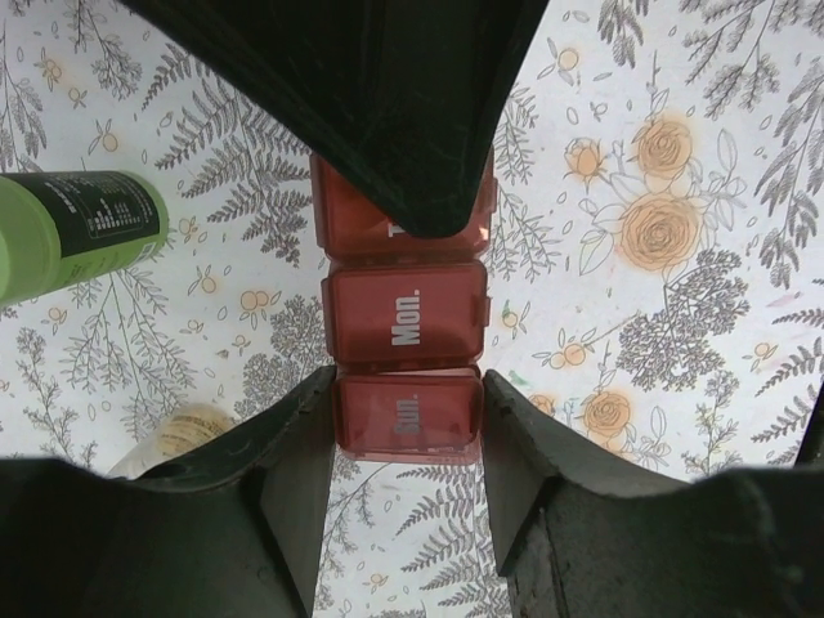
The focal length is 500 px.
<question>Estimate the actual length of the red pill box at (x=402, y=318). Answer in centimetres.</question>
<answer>About 4 centimetres, I think.</answer>
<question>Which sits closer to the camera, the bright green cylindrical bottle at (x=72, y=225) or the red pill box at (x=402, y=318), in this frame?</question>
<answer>The red pill box is the nearer one.</answer>
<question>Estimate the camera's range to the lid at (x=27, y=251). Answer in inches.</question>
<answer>About 7 inches.</answer>
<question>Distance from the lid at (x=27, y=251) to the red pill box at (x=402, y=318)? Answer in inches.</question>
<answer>Best guess: 6 inches.</answer>
